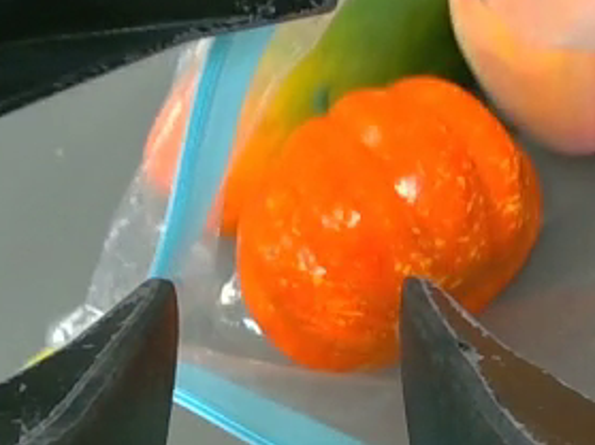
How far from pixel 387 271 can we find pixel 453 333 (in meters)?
0.076

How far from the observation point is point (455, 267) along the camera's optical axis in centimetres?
19.5

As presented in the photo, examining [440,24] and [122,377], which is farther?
[440,24]

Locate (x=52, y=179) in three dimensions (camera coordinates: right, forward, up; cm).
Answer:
(-10.3, 35.3, 1.8)

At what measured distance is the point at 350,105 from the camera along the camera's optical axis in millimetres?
205

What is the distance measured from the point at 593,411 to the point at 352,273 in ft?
0.341

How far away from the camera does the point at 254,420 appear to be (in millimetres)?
251

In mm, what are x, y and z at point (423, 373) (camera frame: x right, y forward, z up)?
(18, 121, -22)

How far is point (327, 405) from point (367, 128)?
9.4cm

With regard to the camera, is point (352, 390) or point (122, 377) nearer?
point (122, 377)

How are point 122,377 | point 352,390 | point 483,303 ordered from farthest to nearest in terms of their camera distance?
point 352,390, point 483,303, point 122,377

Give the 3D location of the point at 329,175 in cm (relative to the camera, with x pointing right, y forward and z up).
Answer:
(0.8, 19.5, 1.1)

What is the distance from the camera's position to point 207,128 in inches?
7.14

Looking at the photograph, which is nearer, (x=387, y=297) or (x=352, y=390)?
(x=387, y=297)

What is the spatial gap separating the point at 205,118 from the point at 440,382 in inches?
3.66

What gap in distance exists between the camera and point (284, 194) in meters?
0.200

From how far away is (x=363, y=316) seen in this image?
195 millimetres

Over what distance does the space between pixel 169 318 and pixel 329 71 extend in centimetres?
10.8

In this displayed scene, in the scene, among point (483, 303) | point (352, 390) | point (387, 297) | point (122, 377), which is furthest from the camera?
point (352, 390)

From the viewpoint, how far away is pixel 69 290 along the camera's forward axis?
321 mm

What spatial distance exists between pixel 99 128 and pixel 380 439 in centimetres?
18.7

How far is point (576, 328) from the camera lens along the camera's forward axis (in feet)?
0.769

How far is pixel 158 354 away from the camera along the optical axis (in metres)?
0.127
